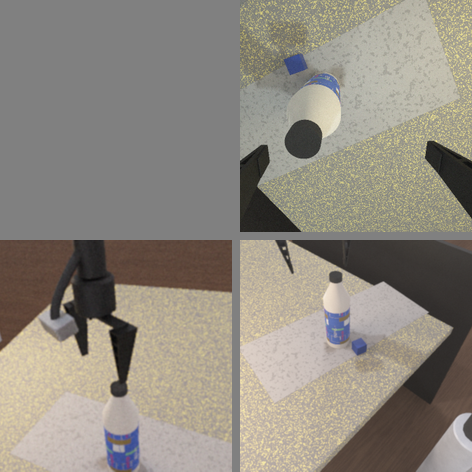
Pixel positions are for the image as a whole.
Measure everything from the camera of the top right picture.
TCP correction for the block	left 74 mm, then up 42 mm
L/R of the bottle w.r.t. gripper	left
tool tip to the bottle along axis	54 mm
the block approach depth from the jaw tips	203 mm
